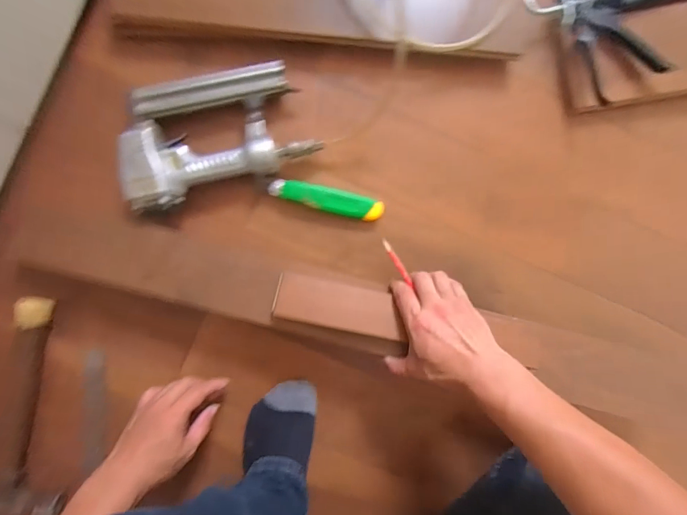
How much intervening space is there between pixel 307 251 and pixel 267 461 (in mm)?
285

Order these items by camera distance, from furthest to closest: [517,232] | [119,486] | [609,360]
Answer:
[517,232]
[609,360]
[119,486]

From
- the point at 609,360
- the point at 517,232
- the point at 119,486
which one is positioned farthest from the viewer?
the point at 517,232

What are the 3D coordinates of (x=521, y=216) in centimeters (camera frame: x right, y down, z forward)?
(26.8, -6.2, 55.9)

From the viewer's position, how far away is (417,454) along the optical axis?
0.588 meters

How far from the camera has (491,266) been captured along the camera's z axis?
0.563 metres

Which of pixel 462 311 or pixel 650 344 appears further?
pixel 650 344

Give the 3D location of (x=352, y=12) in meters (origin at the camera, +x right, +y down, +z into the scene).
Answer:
(0.013, -0.340, 0.516)

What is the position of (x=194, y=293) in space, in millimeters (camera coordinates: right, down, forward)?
(-196, 47, 487)

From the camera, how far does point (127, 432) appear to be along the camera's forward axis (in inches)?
17.42

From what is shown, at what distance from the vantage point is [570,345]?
0.476 m

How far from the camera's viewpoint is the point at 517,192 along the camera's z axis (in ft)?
1.828

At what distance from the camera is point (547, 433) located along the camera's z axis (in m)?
0.334

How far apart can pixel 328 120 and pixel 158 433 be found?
45.2 cm

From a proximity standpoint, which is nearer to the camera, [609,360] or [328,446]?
[609,360]

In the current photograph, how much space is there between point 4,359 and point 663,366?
888 mm

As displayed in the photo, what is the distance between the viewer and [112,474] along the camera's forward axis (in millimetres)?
404

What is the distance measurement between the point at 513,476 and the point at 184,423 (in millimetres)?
415

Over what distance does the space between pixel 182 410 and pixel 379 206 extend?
362 mm

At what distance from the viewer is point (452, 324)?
414 millimetres

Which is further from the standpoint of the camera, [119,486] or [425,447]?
[425,447]

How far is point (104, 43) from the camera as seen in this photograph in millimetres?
510

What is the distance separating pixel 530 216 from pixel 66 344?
69.4cm
